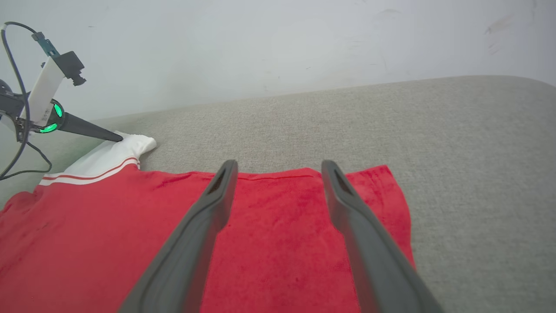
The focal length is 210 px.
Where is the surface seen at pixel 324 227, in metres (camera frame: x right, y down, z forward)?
(0.036, 0.056, 0.161)

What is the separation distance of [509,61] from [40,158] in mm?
922

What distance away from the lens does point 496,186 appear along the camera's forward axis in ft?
0.54

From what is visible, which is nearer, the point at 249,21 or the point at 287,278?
the point at 287,278

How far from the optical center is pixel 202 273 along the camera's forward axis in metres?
0.07

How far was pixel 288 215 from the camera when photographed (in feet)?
0.57

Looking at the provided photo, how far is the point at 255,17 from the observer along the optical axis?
423 millimetres

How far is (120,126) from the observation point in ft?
1.29

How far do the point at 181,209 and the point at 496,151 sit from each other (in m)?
0.30

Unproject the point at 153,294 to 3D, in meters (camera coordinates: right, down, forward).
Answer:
(-0.031, 0.036, 0.052)

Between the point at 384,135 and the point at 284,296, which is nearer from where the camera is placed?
the point at 284,296

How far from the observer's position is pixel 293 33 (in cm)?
43.4

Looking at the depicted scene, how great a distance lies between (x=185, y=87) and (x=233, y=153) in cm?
38.7

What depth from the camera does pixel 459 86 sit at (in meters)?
0.28

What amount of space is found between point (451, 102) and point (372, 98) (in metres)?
0.09

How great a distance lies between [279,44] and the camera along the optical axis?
0.45 metres

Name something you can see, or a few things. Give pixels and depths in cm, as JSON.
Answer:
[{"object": "pale wall", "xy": [278, 43], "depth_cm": 45.0}, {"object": "red hem", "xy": [288, 174], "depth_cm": 20.3}]

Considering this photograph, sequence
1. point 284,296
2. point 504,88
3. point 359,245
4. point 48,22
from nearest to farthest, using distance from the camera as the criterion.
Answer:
point 359,245 < point 284,296 < point 504,88 < point 48,22
